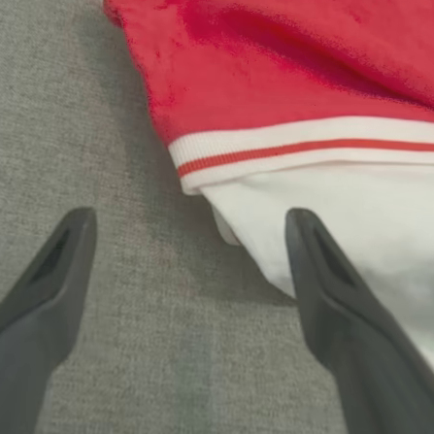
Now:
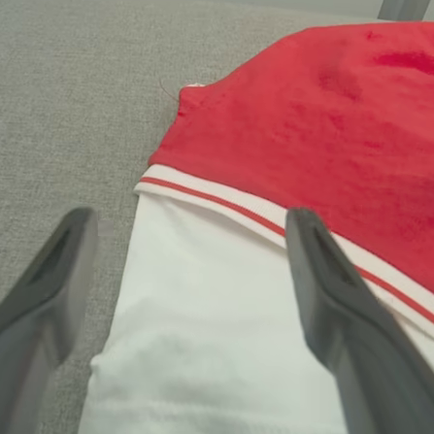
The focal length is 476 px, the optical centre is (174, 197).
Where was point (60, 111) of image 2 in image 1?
out of view
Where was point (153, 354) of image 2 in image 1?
out of view
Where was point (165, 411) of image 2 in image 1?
out of view
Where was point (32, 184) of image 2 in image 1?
out of view
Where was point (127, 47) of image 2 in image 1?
out of view
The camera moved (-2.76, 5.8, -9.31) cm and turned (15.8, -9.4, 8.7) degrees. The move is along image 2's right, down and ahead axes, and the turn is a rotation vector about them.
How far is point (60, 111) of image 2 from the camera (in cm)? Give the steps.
Same point in image 1: out of view, so can't triangulate
Depth by eye ~ 26.7 cm
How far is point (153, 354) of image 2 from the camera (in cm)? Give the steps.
Same point in image 1: out of view, so can't triangulate
Depth by eye ~ 15.6 cm
